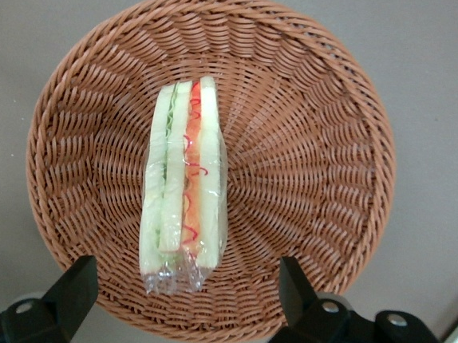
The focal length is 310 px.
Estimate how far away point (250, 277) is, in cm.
30.4
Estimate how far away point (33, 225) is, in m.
0.32
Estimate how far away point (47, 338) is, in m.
0.08
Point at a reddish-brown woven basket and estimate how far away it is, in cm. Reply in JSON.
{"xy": [304, 122], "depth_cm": 27.1}
